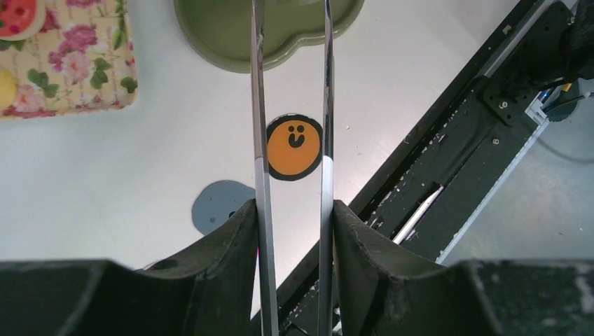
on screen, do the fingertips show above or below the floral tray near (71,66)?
Below.
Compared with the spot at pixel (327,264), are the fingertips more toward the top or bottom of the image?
Top.
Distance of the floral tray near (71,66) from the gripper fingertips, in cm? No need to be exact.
36 centimetres.
